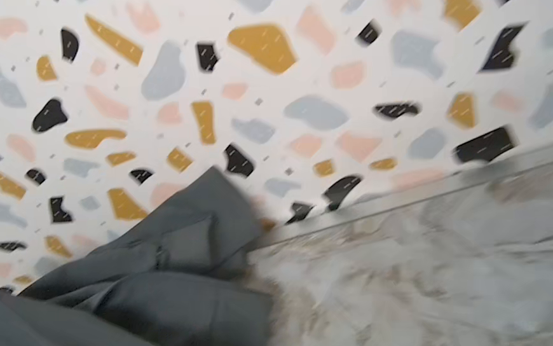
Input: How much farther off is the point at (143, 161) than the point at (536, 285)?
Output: Approximately 126 millimetres.
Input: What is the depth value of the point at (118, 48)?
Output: Approximately 381 millimetres.
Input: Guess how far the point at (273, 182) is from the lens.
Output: Approximately 473 millimetres.
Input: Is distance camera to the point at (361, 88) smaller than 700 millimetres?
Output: Yes.
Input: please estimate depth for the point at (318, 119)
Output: Approximately 424 millimetres.
